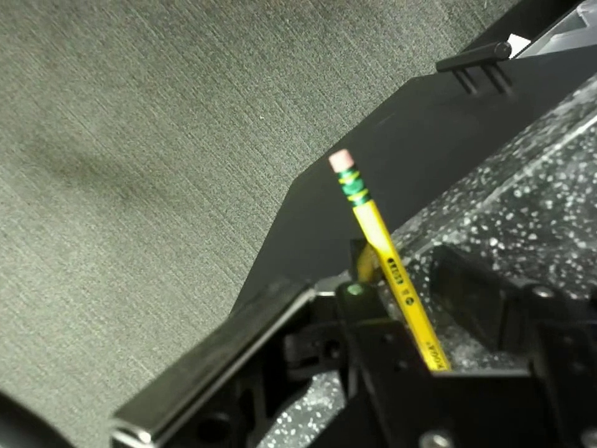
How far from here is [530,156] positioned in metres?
0.153

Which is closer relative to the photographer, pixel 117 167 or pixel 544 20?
pixel 544 20

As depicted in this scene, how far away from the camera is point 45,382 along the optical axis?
123.1cm

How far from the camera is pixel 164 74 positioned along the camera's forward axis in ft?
3.282

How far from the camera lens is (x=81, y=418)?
4.110 feet

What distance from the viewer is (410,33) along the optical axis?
3.018ft

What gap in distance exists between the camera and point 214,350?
9.7 centimetres

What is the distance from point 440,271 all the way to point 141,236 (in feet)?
3.453

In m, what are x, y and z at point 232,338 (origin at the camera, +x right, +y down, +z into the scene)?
(-0.014, 0.025, 0.101)

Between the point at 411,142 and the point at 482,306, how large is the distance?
290 mm

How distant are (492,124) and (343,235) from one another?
5.13 inches

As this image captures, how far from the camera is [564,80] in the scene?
0.768 feet

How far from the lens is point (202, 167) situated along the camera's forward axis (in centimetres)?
104.8

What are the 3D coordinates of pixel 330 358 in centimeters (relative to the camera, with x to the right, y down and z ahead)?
(0.9, 3.6, 12.0)

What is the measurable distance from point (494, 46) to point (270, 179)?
30.96 inches

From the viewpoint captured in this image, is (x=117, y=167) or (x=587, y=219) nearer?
(x=587, y=219)

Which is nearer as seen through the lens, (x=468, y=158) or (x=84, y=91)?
(x=468, y=158)

